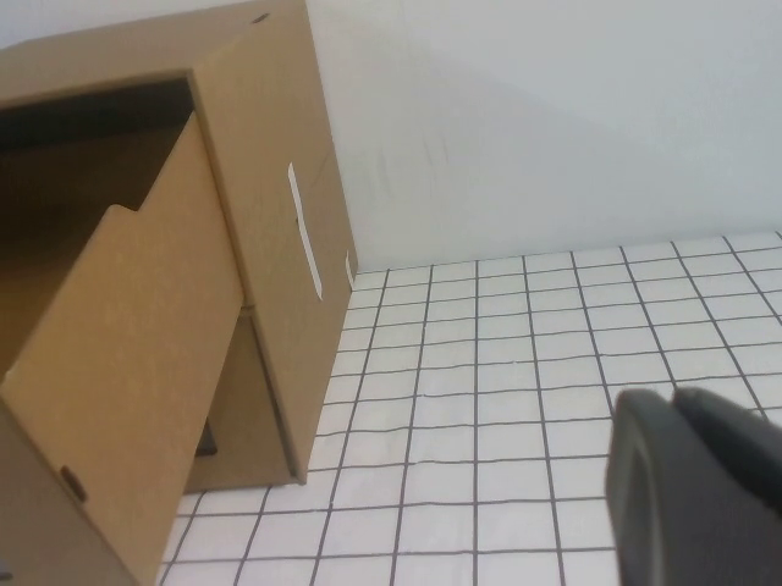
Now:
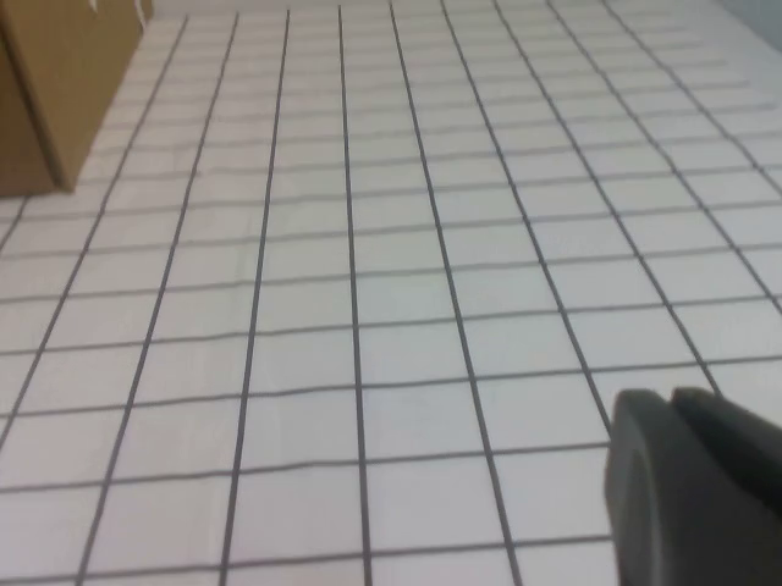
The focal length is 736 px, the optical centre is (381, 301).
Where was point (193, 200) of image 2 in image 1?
[410, 495]
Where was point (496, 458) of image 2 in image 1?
out of view
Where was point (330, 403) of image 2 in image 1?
out of view
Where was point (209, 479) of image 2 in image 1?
out of view
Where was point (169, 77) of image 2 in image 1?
[377, 344]
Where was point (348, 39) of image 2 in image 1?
[536, 298]
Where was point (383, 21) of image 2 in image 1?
[567, 275]
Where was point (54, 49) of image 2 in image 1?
[294, 357]
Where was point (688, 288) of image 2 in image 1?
out of view
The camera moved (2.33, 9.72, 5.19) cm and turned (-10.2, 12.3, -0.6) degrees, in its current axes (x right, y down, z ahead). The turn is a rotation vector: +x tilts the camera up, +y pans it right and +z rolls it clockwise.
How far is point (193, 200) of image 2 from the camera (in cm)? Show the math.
In image 1: (410, 495)
Lens distortion: small
Corrected for the turn = (410, 495) rotated by (10.2, -12.3, 0.6) degrees = (250, 361)
Shift in y = 361 - 200 = 161 px
Pixels from centre = 361 - 301 = 60 px
Depth = (focal length × move down - pixels from centre × move ahead) / shift = (736 × 9.72 - 60 × 5.19) / 161 = (7153.92 - 311.4) / 161 = 6842.52 / 161 = 42.5 cm
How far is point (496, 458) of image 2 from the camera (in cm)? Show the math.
In image 1: out of view, so can't triangulate
Depth by eye ≈ 27.6 cm
